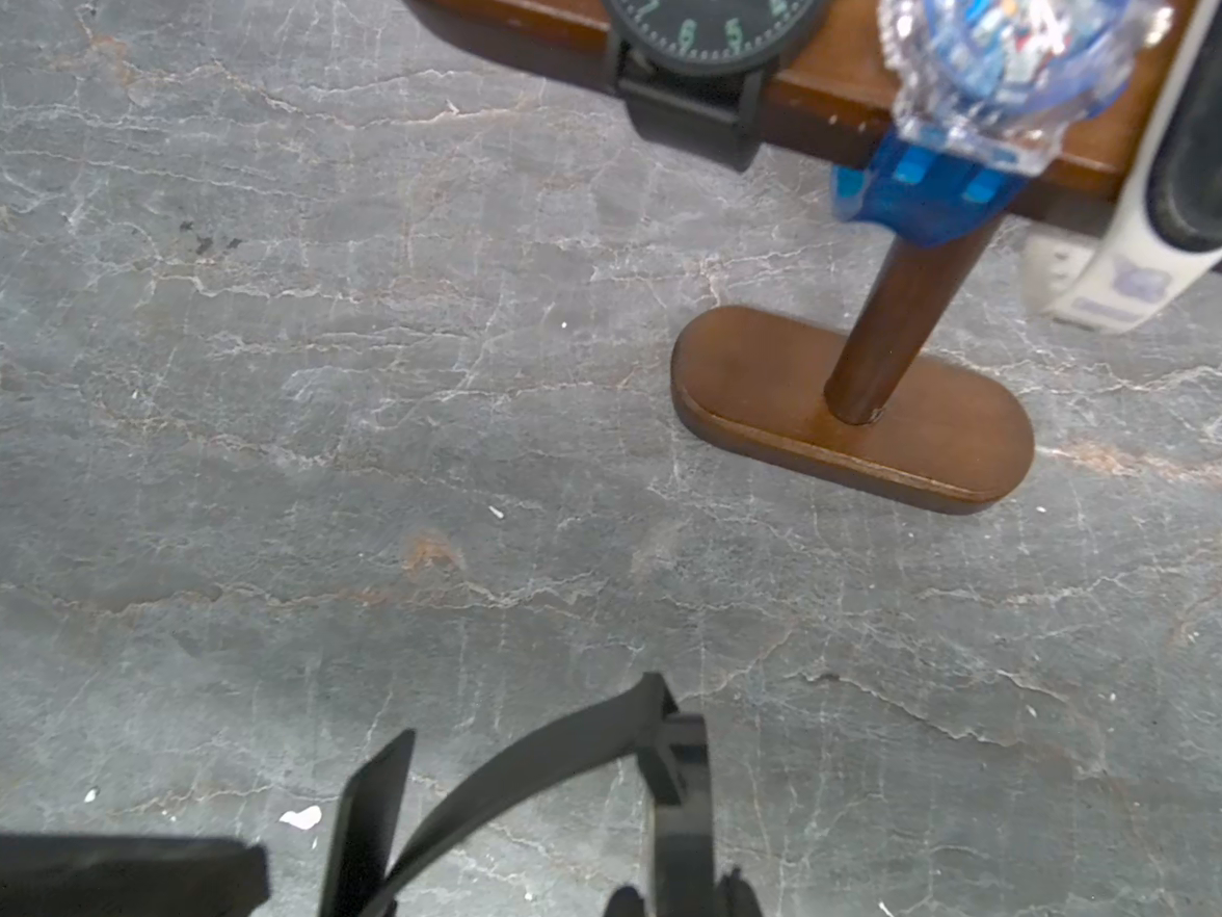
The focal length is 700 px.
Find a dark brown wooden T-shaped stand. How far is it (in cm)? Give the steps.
Pixel: (898, 424)
Edge pixels: (678, 415), (965, 368)
Span in the image = sqrt((965 - 678)^2 + (415 - 368)^2) = 291 px
True span ≈ 10.1 cm
Distance = focal length * true span / span in the image = 700 * 10.1 / 291 = 24.3 cm
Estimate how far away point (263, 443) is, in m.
0.244
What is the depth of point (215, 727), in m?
0.218
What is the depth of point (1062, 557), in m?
0.242
